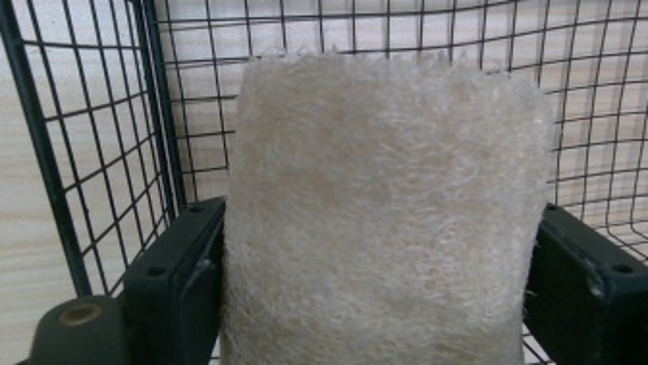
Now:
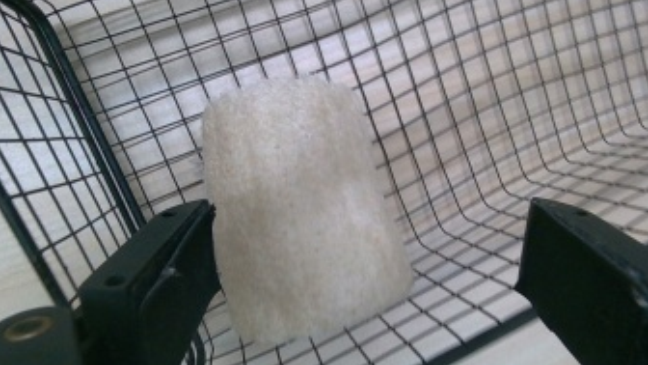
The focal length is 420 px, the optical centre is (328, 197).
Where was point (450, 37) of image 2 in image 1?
[565, 57]
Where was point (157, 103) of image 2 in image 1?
[228, 28]
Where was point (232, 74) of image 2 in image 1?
[318, 23]
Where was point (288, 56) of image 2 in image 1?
[385, 22]
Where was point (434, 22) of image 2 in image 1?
[556, 34]
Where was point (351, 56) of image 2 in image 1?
[453, 45]
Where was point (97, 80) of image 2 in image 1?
out of view
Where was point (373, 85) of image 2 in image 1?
hidden
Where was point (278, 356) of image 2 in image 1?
hidden
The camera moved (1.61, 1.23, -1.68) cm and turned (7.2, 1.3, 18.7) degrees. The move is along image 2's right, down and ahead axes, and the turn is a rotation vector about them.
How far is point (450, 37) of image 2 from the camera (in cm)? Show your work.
Match in image 1: (565, 57)
Lens distortion: small
Without the rotation = (565, 57) rotated by (-7.2, -1.3, -18.7) degrees = (497, 51)
Shift in x = 497 - 450 = 47 px
Pixels from centre = 497 - 328 = 169 px
Depth = (focal length * move right - pixels from centre * move ahead) / shift = (420 * 1.61 - 169 * (-1.68)) / 47 = (676.2 - (-283.92)) / 47 = 960.12 / 47 = 20.4 cm
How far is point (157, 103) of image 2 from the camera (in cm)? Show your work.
Match in image 1: (228, 28)
Lens distortion: small
Without the rotation = (228, 28) rotated by (-7.2, -1.3, -18.7) degrees = (183, 125)
Shift in x = 183 - 157 = 26 px
Pixels from centre = 183 - 328 = -145 px
Depth = (focal length * move right - pixels from centre * move ahead) / shift = (420 * 1.61 - (-145) * (-1.68)) / 26 = (676.2 - 243.6) / 26 = 432.6 / 26 = 16.6 cm
